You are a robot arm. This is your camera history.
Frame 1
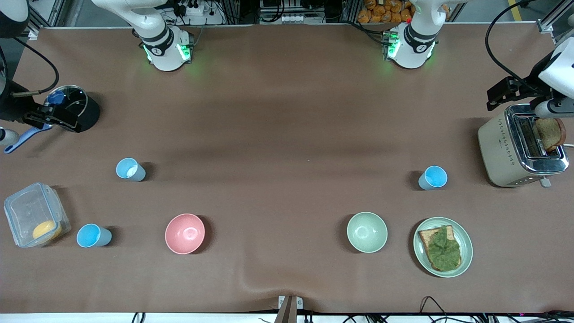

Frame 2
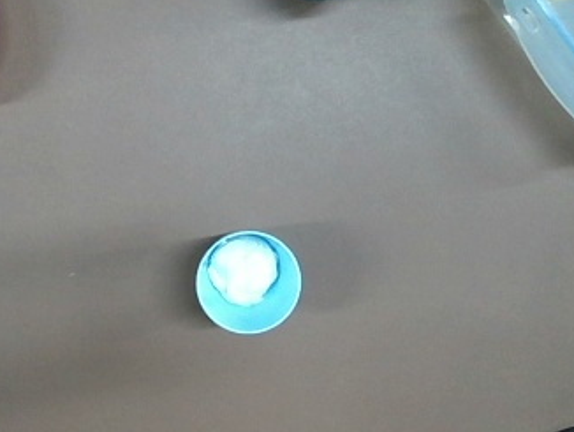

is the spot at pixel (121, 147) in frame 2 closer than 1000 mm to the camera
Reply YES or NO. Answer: YES.
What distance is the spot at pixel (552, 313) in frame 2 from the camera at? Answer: Approx. 615 mm.
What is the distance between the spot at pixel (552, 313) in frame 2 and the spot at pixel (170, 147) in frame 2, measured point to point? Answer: Approx. 357 mm.
